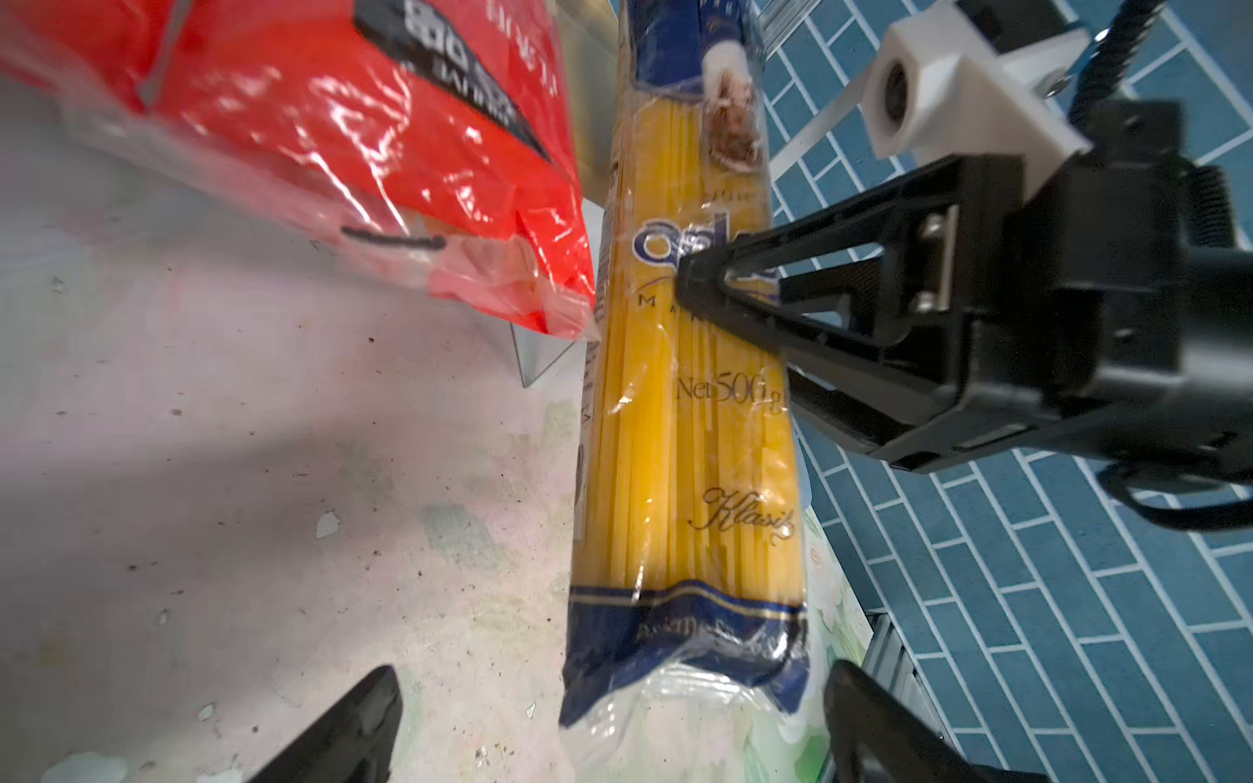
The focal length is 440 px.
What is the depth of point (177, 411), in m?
0.189
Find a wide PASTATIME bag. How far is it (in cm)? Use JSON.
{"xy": [685, 572], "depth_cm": 11.6}
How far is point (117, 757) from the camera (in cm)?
14.3
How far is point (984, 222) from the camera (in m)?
0.107
